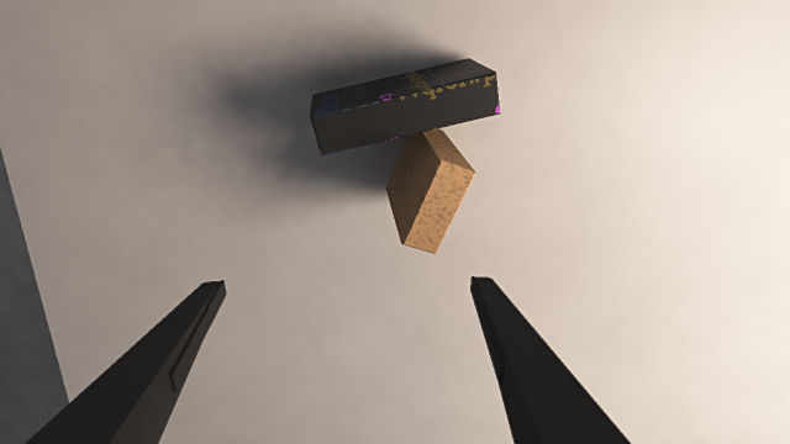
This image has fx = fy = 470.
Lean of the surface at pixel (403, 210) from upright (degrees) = 0°
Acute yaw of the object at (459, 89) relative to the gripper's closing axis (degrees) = 11°
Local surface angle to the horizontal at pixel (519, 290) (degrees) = 0°
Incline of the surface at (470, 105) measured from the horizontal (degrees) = 0°
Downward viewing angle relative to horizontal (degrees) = 63°
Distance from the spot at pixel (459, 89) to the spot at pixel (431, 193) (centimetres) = 5 cm
